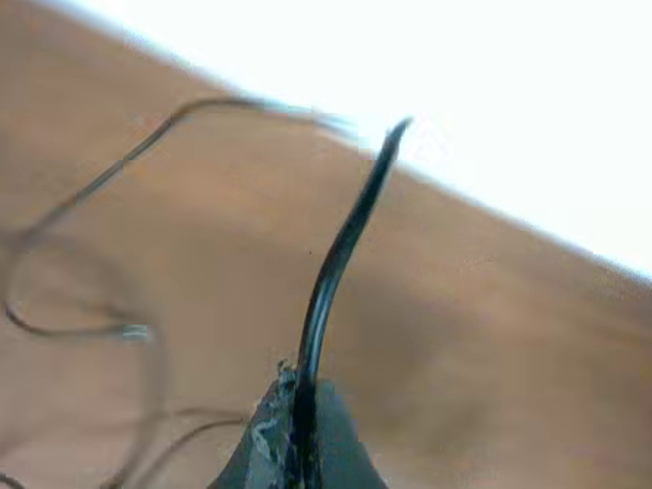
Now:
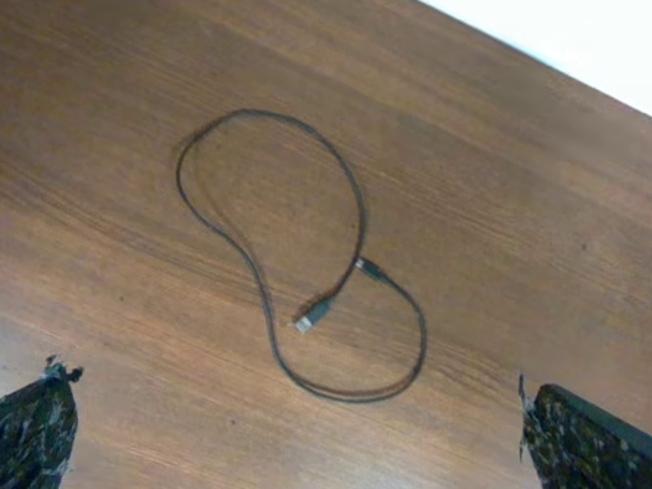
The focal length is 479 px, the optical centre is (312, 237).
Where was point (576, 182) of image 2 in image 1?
[410, 281]
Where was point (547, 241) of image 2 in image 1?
[384, 356]
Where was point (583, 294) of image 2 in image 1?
[427, 411]
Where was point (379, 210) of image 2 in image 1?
[178, 354]
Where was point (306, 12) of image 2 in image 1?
[64, 91]
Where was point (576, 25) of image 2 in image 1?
[397, 113]
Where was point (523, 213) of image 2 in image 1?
[357, 327]
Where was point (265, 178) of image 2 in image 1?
[4, 335]
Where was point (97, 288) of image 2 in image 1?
out of view
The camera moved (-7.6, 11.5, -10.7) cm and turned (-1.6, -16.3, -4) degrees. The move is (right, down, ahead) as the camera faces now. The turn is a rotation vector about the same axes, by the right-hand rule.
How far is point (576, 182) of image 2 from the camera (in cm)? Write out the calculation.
In image 1: (410, 281)
Lens distortion: small
With the camera's turn undone = (410, 281) rotated by (1.6, 16.3, 4) degrees = (561, 284)
Shift in y = 284 - 182 = 102 px
Pixels from centre = 284 - 237 = 47 px
Depth = (focal length * move down - pixels from centre * move ahead) / shift = (479 * 11.5 - 47 * (-10.7)) / 102 = (5508.5 - (-502.9)) / 102 = 6011.4 / 102 = 58.9 cm
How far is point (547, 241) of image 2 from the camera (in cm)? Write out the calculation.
In image 1: (384, 356)
Lens distortion: small
With the camera's turn undone = (384, 356) rotated by (1.6, 16.3, 4) degrees = (523, 362)
Shift in y = 362 - 241 = 121 px
Pixels from centre = 362 - 237 = 125 px
Depth = (focal length * move down - pixels from centre * move ahead) / shift = (479 * 11.5 - 125 * (-10.7)) / 121 = (5508.5 - (-1337.5)) / 121 = 6846 / 121 = 56.6 cm
